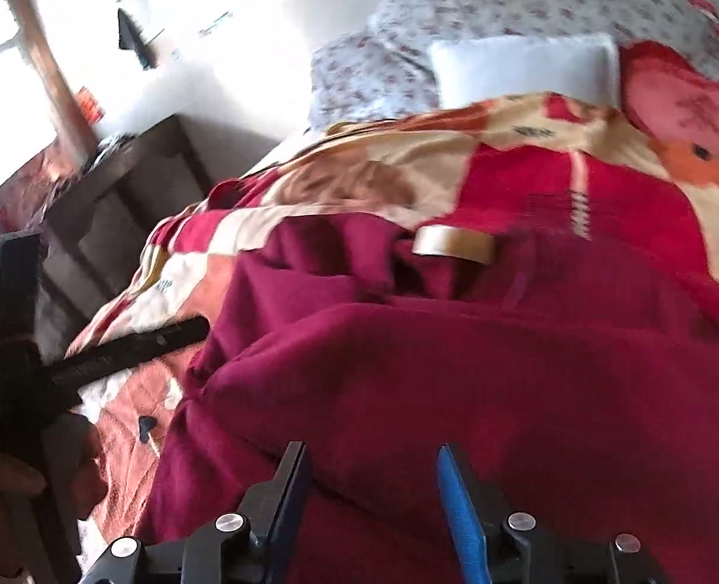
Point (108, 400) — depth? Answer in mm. 312
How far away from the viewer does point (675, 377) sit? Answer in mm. 124
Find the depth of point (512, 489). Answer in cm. 12.4
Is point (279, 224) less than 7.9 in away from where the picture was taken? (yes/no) No
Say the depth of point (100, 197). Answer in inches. 49.2
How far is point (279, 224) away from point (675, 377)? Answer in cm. 29.5
